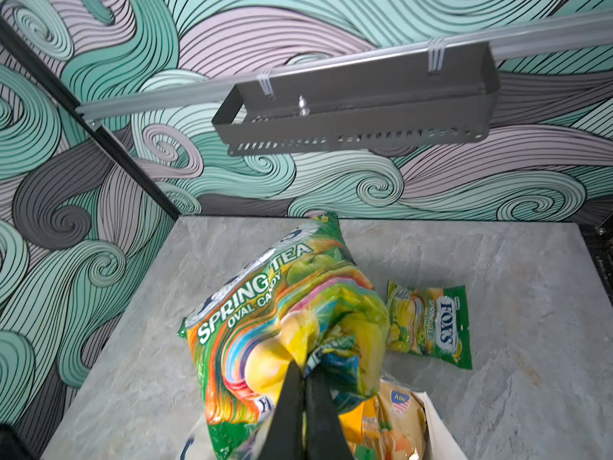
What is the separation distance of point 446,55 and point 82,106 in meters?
0.812

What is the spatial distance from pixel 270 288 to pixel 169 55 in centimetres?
57.4

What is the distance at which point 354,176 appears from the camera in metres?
0.647

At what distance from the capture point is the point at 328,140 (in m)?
0.378

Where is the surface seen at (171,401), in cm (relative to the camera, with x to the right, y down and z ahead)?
(-30.1, 35.8, 57.7)

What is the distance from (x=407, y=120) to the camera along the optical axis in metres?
0.328

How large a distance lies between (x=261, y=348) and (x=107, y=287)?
0.876 meters

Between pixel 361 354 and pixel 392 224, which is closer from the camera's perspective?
pixel 361 354

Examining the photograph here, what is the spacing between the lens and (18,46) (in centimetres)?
54.5

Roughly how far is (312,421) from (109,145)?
0.916 meters

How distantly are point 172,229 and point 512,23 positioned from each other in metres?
0.970

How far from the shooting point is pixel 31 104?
581mm

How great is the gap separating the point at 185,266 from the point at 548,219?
95.4cm

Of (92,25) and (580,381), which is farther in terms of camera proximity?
(92,25)

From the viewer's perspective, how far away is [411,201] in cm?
66.4

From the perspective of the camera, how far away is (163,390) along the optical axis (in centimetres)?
59.4

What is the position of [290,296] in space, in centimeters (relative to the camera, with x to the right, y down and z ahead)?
(-0.7, 2.7, 11.0)

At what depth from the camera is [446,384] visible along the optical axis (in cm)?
47.0

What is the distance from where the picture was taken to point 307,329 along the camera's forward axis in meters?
0.092

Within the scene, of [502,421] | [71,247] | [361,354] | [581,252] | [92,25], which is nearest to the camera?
[361,354]

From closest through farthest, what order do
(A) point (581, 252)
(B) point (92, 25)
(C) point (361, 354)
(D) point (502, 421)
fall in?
(C) point (361, 354), (D) point (502, 421), (B) point (92, 25), (A) point (581, 252)

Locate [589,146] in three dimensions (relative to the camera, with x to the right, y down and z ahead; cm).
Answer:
(50.0, -13.8, 45.8)

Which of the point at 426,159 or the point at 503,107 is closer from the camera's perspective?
the point at 503,107
